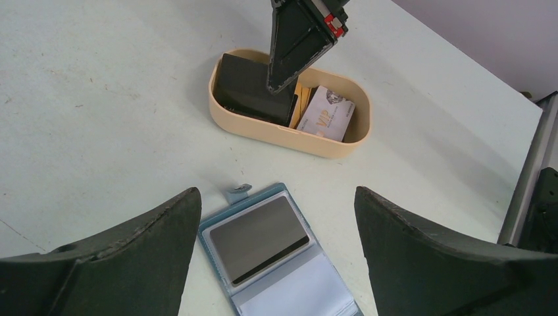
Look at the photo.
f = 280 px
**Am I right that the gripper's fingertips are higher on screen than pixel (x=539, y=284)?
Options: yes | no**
yes

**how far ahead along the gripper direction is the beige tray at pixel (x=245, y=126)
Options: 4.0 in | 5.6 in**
5.6 in

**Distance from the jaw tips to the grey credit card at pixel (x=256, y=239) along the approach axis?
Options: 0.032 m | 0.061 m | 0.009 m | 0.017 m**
0.032 m

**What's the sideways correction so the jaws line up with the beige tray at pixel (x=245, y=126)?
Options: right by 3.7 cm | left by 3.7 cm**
left by 3.7 cm

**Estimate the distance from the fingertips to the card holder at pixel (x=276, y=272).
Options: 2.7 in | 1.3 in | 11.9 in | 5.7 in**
5.7 in

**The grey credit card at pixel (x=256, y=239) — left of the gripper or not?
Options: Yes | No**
Yes

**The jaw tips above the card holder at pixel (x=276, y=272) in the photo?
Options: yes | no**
yes

